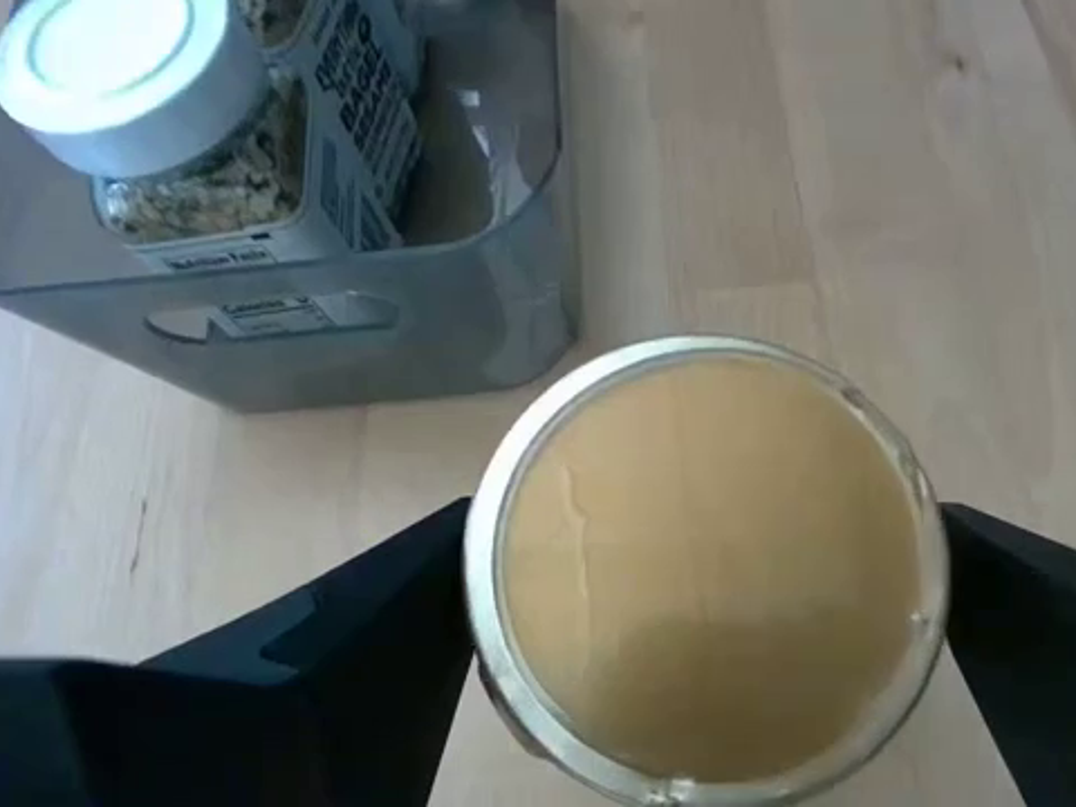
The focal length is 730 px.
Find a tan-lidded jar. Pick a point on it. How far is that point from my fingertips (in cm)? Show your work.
Where the fingertips would meet: pixel (692, 538), depth: about 11.0 cm
Tan-lidded jar: pixel (705, 545), depth: about 8.6 cm
Ahead = object depth - fingertip depth = 8.6 - 11.0 = -2.4 cm
Right of the fingertips: about -0.1 cm
Down from the fingertips: about -0.3 cm
Total distance = sqrt(ahead^2 + right^2 + down^2) = sqrt((-2.4)^2 + (-0.1)^2 + (-0.3)^2) = 2.4 cm
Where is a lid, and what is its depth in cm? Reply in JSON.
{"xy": [128, 77], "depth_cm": 12.7}
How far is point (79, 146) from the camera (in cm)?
12.8
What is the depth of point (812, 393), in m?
0.09
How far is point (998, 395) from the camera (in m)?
0.21
